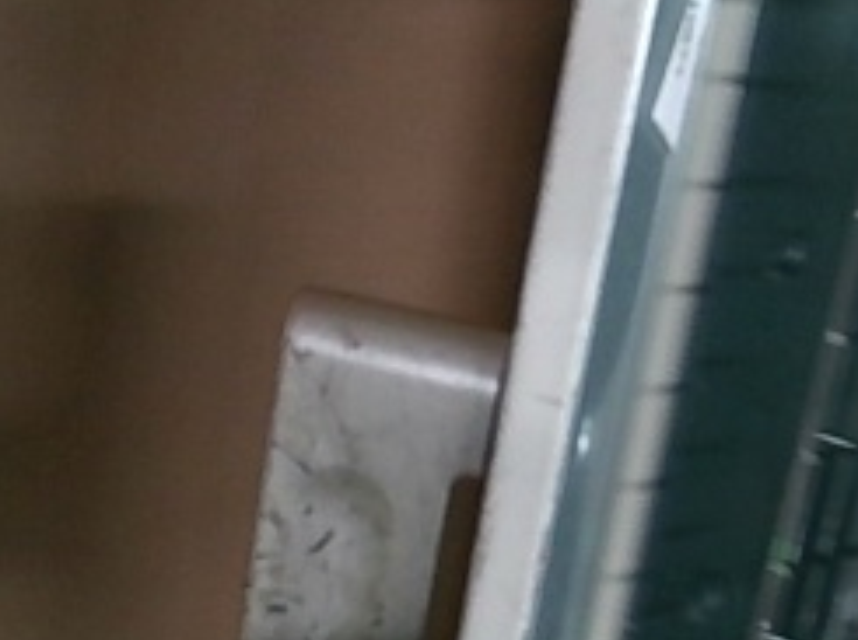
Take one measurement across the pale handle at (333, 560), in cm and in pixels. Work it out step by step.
Actual size ≈ 2.1 cm
Edge pixels: (252, 547), (431, 576)
Size in the image = √((431 − 252)² + (576 − 547)²) = 181 px
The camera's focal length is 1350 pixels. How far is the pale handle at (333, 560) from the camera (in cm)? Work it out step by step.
Depth = focal length × actual size / size in the image = 1350 × 2.1 / 181 = 15.7 cm
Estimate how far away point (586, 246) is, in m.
0.132
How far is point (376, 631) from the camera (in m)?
0.152
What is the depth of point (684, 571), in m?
0.328
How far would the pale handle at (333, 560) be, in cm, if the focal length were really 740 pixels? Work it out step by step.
Depth = focal length × actual size / size in the image = 740 × 2.1 / 181 = 8.6 cm
